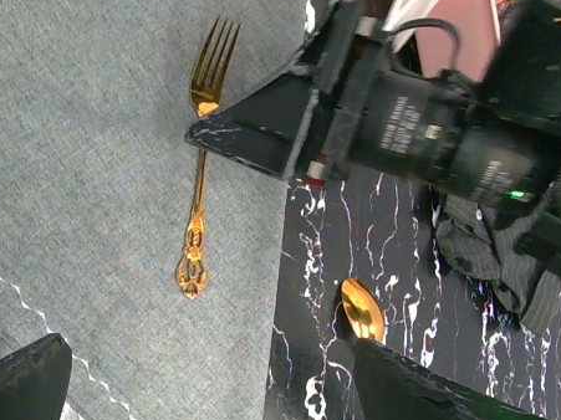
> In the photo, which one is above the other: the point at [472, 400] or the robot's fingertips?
The robot's fingertips.
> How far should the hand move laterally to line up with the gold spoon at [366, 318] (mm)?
139 millimetres to the right.
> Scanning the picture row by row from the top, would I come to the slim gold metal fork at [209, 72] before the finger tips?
Yes.
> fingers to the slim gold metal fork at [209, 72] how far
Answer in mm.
282 millimetres.
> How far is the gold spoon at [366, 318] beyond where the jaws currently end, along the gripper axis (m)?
0.191 metres.
